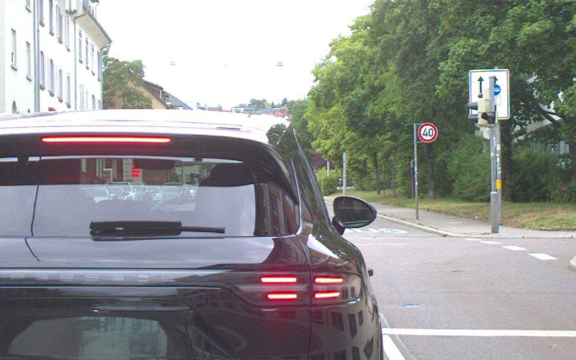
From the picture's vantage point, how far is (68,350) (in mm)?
5277

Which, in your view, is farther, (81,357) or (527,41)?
(527,41)

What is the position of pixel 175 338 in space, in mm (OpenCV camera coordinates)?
(-363, 506, 5302)

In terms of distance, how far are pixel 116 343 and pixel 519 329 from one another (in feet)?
31.5

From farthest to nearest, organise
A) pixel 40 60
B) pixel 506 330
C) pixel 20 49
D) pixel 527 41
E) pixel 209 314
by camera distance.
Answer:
pixel 40 60 → pixel 20 49 → pixel 527 41 → pixel 506 330 → pixel 209 314

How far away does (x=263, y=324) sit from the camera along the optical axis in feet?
17.5

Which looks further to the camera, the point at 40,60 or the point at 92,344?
the point at 40,60

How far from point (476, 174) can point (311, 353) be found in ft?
219

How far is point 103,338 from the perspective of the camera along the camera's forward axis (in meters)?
5.28

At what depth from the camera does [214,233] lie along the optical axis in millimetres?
5367

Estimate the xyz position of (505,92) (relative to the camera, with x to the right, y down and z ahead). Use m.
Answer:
(4.76, -1.91, 36.04)

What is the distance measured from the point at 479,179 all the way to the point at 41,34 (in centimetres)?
2068

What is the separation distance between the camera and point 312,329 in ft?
17.5

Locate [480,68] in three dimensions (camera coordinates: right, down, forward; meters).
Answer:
(5.11, -2.94, 43.62)

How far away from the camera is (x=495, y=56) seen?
144 ft

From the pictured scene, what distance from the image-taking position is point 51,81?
77008 mm

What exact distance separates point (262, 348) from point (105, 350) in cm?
52

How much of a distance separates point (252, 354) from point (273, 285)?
235mm

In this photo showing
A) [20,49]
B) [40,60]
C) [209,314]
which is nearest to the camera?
[209,314]

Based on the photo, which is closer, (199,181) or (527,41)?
(199,181)

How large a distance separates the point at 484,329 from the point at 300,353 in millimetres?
9108

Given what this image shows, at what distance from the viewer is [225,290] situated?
5.34 m

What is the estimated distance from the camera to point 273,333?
5351mm
